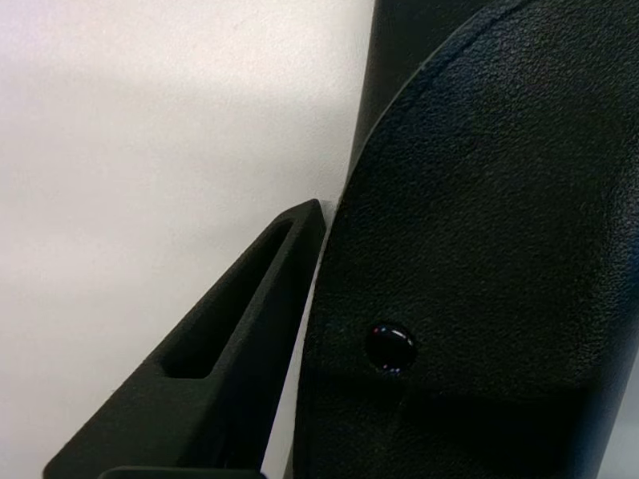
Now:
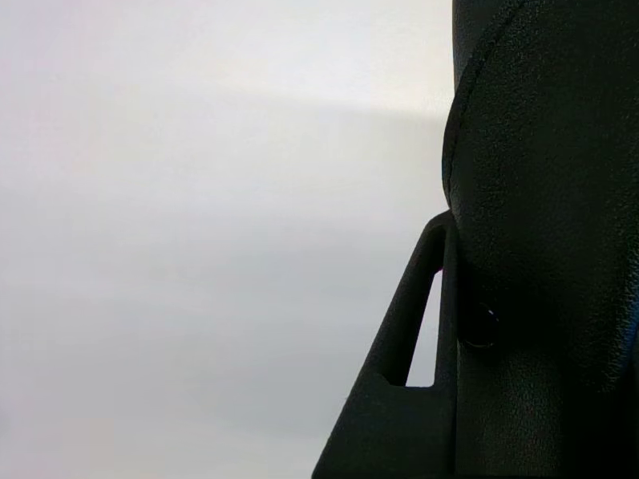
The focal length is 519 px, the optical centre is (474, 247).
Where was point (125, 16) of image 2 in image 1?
out of view
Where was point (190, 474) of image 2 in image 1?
out of view
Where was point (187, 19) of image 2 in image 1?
out of view
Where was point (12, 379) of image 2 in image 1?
out of view
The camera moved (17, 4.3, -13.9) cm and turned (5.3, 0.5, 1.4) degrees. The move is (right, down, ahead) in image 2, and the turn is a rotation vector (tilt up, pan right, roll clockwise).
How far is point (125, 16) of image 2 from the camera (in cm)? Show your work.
Match in image 1: out of view, so can't triangulate
Depth by eye ≈ 29.7 cm
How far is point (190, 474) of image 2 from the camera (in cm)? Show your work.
Match in image 1: out of view, so can't triangulate
Depth by eye ≈ 30.3 cm
